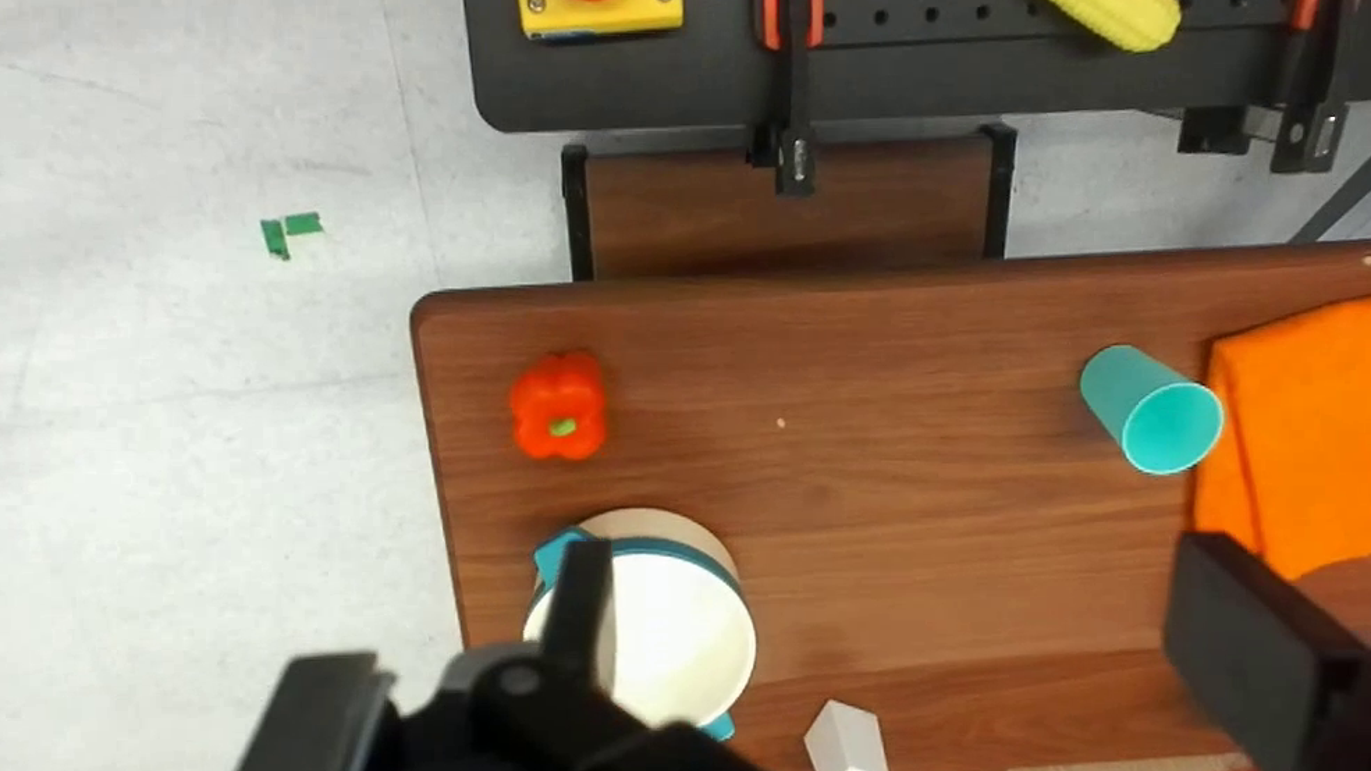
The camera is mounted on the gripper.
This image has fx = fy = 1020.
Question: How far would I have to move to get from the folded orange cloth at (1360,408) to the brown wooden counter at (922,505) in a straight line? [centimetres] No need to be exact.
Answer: ~26 cm

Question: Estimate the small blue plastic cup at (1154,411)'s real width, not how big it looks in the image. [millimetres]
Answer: 49 mm, roughly.

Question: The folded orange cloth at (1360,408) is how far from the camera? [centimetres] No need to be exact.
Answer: Its depth is about 60 cm.

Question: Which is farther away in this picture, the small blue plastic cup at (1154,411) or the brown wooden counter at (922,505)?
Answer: The brown wooden counter sits farther back.

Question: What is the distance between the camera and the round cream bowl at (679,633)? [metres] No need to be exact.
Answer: Maybe 0.58 m.

